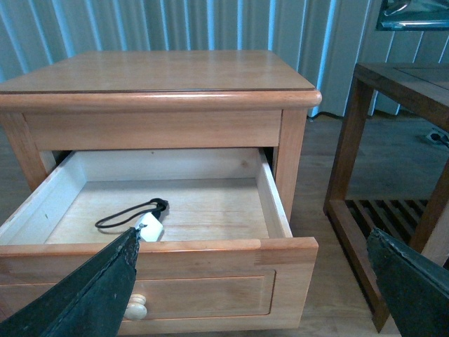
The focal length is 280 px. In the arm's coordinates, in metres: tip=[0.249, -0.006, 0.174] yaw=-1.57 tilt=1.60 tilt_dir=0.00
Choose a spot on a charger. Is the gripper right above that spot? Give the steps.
Charger: at (149, 227)
Spot straight below the gripper: below the image
Error right in the image ≈ -0.123 m
Error up in the image ≈ 0.249 m
Image right, in the arm's axes = (cos(yaw), sin(yaw)) = (cos(-1.57), sin(-1.57)) = (0.001, -1.000)
Image up, in the arm's axes = (-sin(yaw), cos(yaw)) = (1.000, 0.001)
Move = error right × image right + error up × image up = -0.123 × (0.001, -1.000) + 0.249 × (1.000, 0.001) = (0.249, 0.123) m
Target = tip + move = (0.249, -0.006) + (0.249, 0.123) = (0.498, 0.117) m
Distance to move = √(0.249² + 0.123²) = 0.278 m
Lined up (within 0.02 m)? 0.278 ≥ 0.02, so no
